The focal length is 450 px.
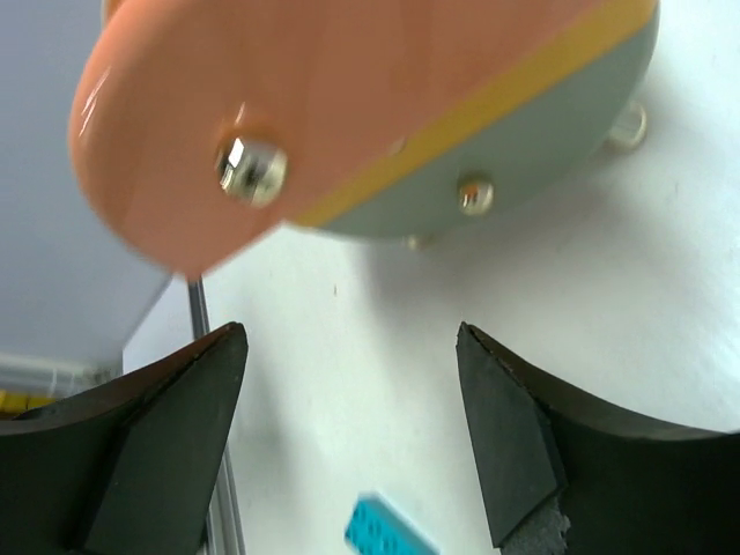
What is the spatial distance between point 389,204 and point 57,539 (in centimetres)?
24.3

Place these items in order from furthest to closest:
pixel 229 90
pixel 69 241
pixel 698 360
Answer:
pixel 69 241, pixel 698 360, pixel 229 90

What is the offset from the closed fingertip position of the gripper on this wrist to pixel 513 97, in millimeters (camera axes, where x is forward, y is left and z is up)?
(57, -72, 102)

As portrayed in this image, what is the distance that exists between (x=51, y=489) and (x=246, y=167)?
96 mm

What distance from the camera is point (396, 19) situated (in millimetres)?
116

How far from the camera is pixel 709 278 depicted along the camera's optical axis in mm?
222

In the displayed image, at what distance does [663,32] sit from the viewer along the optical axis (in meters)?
0.27

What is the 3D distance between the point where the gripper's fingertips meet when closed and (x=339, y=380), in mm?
250

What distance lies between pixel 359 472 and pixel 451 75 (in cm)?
29.7

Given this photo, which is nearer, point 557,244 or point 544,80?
point 544,80

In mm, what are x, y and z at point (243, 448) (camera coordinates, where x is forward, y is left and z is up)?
(464, 131, -168)

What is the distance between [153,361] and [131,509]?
2.215 ft

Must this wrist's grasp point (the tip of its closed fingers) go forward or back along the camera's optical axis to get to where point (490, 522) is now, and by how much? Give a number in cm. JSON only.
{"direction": "back", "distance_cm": 3.6}

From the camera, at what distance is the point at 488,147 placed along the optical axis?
0.782 ft

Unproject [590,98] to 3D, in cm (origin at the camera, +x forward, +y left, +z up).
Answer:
(21.0, -10.3, 8.7)

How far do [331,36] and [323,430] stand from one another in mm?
331

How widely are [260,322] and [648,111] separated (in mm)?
401

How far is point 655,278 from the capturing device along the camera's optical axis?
0.24 m

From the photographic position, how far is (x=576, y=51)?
186 millimetres

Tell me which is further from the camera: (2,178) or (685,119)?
(2,178)

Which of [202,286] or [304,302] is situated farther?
[202,286]

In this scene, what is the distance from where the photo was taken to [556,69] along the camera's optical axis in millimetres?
194

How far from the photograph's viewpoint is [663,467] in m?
0.05

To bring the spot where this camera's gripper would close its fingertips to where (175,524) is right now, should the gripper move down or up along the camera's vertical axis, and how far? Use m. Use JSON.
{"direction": "down", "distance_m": 0.036}

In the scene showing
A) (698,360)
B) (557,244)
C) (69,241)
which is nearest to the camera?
(698,360)

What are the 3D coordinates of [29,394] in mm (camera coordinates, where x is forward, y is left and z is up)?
(704, 537, -174)

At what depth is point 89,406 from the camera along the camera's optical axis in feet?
0.26
